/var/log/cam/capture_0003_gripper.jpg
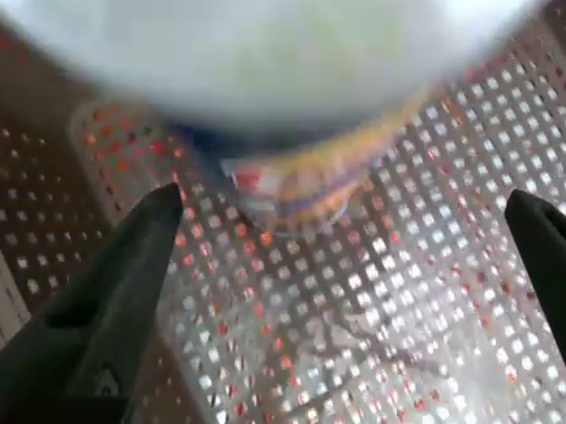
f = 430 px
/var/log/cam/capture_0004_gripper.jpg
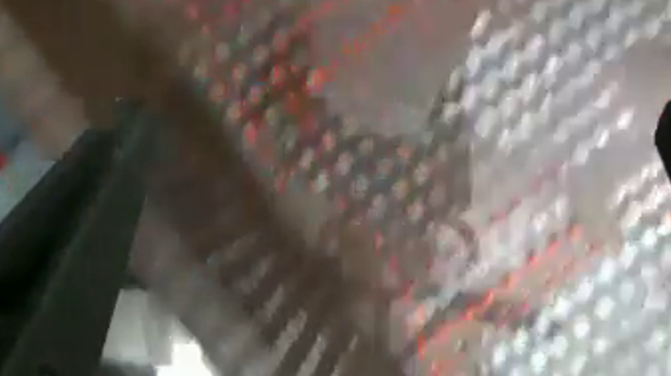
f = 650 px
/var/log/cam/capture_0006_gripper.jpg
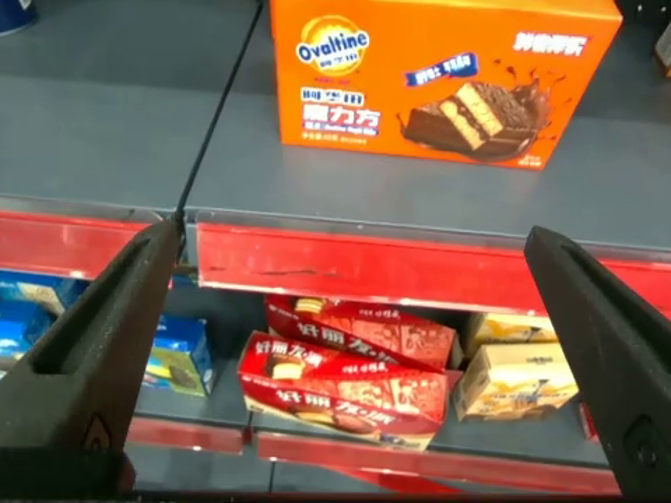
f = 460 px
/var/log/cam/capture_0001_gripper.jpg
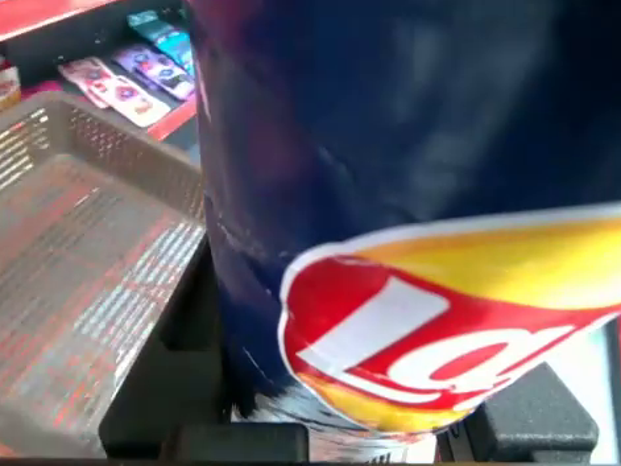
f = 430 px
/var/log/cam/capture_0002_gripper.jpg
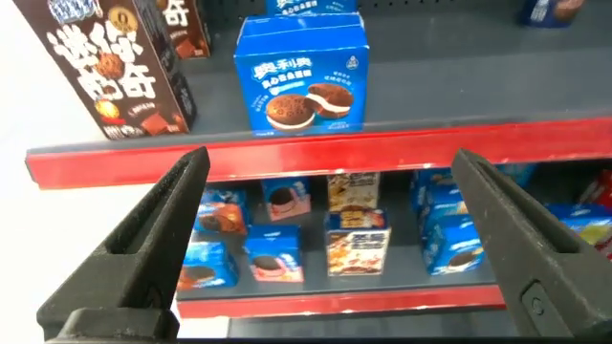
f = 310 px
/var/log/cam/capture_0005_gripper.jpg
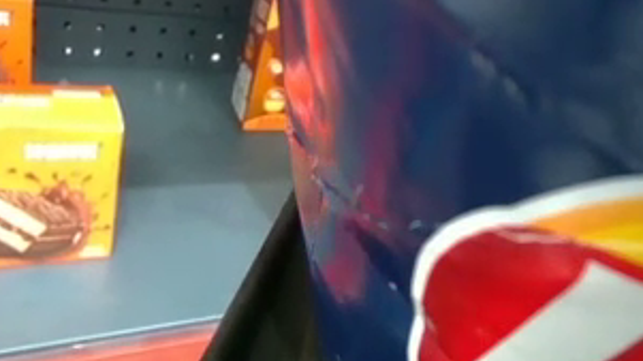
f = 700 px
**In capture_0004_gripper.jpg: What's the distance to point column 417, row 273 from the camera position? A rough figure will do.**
27 cm from the camera.

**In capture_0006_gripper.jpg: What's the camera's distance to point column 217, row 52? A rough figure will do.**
37 cm, roughly.

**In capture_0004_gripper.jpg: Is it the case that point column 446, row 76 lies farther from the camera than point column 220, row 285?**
yes

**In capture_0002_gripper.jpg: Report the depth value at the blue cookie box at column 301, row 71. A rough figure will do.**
27 cm.

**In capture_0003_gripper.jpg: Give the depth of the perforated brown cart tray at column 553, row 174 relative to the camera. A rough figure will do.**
I'd say 26 cm.

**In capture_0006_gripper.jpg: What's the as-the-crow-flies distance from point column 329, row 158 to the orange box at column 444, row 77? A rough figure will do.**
Approximately 8 cm.

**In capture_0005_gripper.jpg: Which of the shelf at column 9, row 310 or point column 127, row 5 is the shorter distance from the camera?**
That would be the shelf at column 9, row 310.

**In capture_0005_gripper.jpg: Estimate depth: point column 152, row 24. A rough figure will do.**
Around 58 cm.

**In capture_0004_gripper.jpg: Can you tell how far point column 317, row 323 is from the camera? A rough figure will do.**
It's about 24 cm away.

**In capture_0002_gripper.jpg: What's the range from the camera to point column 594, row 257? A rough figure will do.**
Its depth is about 7 cm.

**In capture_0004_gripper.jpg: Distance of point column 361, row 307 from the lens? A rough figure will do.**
Maybe 27 cm.

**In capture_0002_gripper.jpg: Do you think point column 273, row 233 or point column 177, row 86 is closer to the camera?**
point column 177, row 86

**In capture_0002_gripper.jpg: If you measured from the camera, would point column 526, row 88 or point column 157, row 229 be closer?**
It's point column 157, row 229.

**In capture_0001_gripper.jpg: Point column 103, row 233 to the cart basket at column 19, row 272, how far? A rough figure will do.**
My estimate is 10 cm.

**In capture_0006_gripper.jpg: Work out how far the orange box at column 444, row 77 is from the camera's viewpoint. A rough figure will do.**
It's roughly 25 cm from the lens.

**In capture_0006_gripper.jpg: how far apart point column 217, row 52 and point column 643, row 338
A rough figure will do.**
I'd say 37 cm.

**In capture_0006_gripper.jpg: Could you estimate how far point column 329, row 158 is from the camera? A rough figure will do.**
That's 29 cm.

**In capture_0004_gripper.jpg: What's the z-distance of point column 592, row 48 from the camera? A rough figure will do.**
Its depth is about 27 cm.

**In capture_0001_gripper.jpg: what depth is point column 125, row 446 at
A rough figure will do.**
Roughly 7 cm from the viewpoint.

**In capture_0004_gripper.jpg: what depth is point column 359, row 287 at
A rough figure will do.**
It's about 27 cm away.

